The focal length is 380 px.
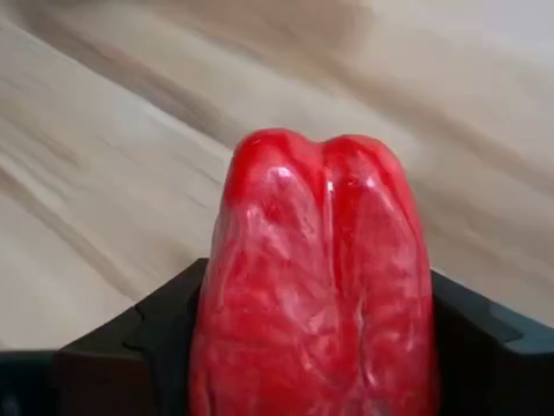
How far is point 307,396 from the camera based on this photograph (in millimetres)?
67

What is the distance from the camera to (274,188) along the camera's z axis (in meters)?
0.077

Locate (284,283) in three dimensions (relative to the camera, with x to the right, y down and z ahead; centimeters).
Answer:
(0.1, 1.4, 7.1)

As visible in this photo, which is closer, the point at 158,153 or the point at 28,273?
the point at 158,153

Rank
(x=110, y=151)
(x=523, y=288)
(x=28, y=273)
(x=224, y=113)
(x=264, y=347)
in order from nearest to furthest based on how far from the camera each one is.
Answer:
(x=264, y=347) → (x=523, y=288) → (x=224, y=113) → (x=110, y=151) → (x=28, y=273)

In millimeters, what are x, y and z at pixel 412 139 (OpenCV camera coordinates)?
(54, -28, 152)

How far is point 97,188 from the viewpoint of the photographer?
0.698 ft

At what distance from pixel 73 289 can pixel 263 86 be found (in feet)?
0.515

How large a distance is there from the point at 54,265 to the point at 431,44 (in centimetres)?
23.2

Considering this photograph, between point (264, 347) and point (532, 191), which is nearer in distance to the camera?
point (264, 347)

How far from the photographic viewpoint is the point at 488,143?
143mm

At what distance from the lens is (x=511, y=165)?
0.140 metres

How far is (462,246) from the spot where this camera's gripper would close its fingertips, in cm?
7.2

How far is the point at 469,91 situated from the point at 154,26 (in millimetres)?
163

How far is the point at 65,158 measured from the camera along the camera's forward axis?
224 mm

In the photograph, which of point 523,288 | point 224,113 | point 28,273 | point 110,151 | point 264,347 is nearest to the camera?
point 264,347

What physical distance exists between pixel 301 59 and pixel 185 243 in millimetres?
103

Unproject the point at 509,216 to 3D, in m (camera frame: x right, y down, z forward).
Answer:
(0.086, 0.003, 0.139)

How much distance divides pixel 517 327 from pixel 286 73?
0.455ft

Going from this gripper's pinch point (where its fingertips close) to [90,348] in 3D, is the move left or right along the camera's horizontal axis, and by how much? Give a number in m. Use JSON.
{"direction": "left", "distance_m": 0.037}

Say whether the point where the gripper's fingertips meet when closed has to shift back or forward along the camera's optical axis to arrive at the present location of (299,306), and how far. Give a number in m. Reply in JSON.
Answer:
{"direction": "back", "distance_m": 0.039}

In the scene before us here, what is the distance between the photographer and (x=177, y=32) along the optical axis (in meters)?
0.197

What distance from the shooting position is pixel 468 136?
145mm

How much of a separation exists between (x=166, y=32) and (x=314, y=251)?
17.6cm

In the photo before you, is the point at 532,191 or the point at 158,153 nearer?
the point at 532,191

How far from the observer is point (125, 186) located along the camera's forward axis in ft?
0.671

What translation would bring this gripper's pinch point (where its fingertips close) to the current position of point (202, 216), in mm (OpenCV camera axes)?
(-44, -14, 74)
